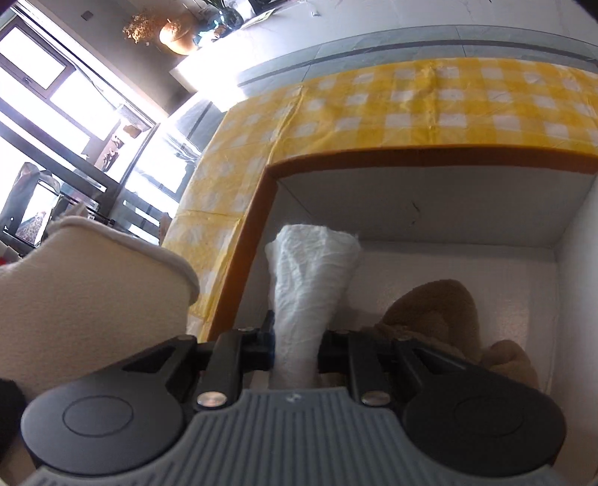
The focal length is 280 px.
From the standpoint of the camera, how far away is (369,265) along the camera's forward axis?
0.749 feet

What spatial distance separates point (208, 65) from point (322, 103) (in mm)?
1775

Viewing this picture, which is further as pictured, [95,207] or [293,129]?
[95,207]

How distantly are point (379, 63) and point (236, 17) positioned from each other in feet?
3.33

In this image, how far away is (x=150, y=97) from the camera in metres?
1.80

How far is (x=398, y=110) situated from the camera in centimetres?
28.5

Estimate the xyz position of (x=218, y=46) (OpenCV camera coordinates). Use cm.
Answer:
(-49.9, -133.6, 140.7)

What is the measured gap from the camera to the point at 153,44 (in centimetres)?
146.3

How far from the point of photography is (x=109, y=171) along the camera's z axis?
225.7 centimetres

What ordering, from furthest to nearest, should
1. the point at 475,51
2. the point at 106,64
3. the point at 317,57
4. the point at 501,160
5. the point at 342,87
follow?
the point at 106,64 > the point at 317,57 > the point at 475,51 > the point at 342,87 > the point at 501,160

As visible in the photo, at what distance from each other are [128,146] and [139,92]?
2.532ft

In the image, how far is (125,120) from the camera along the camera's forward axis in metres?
2.08

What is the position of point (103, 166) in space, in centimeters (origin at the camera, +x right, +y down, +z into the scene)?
(-203.3, -90.3, 236.4)

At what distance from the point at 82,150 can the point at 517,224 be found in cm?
353.5

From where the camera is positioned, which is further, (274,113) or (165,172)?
(165,172)

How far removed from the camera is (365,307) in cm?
21.7

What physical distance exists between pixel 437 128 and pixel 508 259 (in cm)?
16.0

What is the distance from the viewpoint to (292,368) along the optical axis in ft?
0.29

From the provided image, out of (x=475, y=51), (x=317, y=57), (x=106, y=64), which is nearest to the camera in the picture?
(x=475, y=51)

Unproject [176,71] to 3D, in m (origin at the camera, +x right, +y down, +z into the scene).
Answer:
(-0.905, -1.376, 1.677)

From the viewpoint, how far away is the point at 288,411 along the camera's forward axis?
0.05 meters

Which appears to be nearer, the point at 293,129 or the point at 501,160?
the point at 501,160

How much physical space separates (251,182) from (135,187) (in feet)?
5.78
